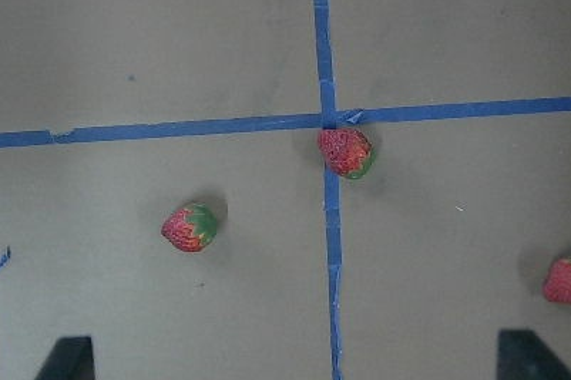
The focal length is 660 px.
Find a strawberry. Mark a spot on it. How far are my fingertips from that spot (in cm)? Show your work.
Where the fingertips would meet: pixel (291, 348), depth ≈ 16.0 cm
Strawberry: pixel (570, 285), depth ≈ 43.4 cm
Ahead = object depth - fingertip depth = 43.4 - 16.0 = 27.4 cm
Right of the fingertips ≈ 20.4 cm
Down from the fingertips ≈ 5.7 cm
Straight-line distance = sqrt(ahead^2 + right^2 + down^2) = sqrt(27.4^2 + 20.4^2 + 5.7^2) = 34.6 cm
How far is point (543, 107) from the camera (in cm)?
45.2
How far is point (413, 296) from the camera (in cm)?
45.8
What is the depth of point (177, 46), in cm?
44.2
